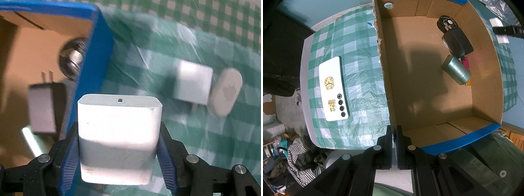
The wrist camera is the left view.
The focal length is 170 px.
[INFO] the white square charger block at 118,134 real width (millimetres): 47
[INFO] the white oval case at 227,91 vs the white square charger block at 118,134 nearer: white square charger block
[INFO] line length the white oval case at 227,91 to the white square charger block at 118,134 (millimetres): 180
